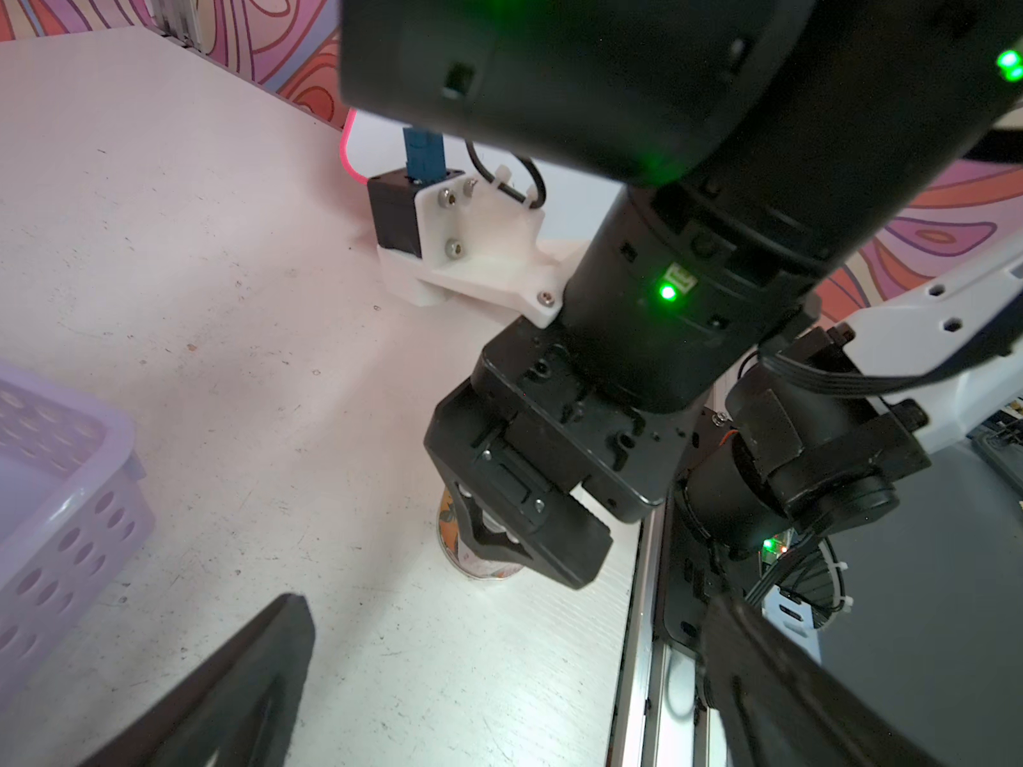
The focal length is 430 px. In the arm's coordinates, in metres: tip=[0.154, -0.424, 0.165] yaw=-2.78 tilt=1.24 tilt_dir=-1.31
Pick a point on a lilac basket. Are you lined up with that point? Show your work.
Lilac basket: pixel (51, 520)
Where the gripper would land if it went straight down: (413, 717)
Offset right in the picture ≈ -0.132 m
Offset up in the picture ≈ 0.033 m
Picture right, in the arm's axes = (cos(yaw), sin(yaw)) = (cos(-2.78), sin(-2.78)) = (-0.935, -0.354)
Picture up, in the arm's axes = (-sin(yaw), cos(yaw)) = (0.354, -0.935)
Move = offset right * picture right + offset up * picture up = -0.132 * (-0.935, -0.354) + 0.033 * (0.354, -0.935) = (0.135, 0.016) m
New position = tip + move = (0.154, -0.424) + (0.135, 0.016) = (0.289, -0.408) m
Length of the move = sqrt(0.135^2 + 0.016^2) = 0.136 m
Lined up (within 0.02 m)? 0.136 >= 0.02, so no
